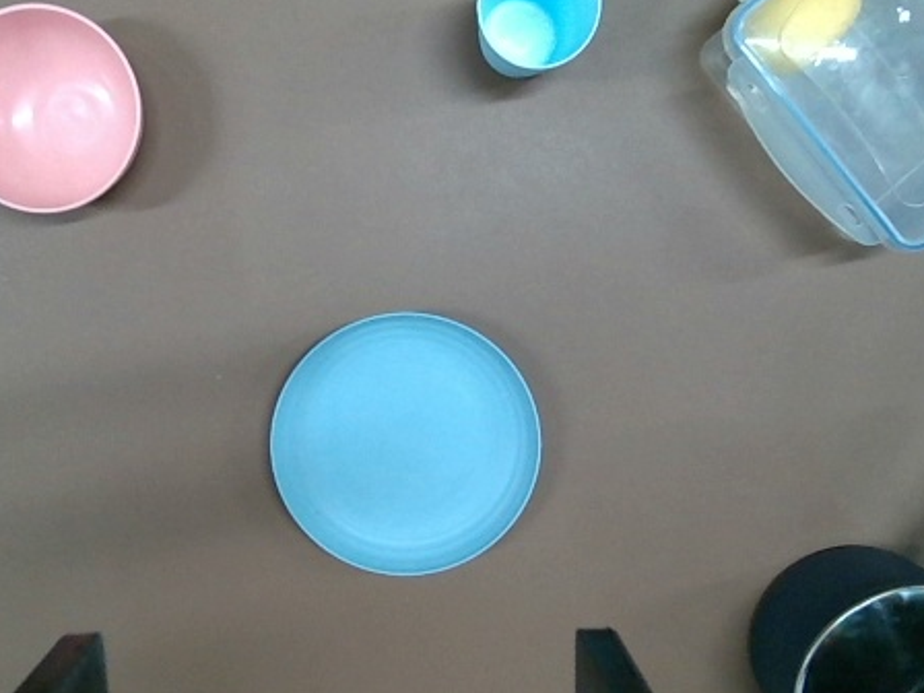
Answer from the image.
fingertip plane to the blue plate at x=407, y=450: 43.8 cm.
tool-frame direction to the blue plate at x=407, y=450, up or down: Down.
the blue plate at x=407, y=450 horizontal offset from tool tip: Right by 2.3 cm.
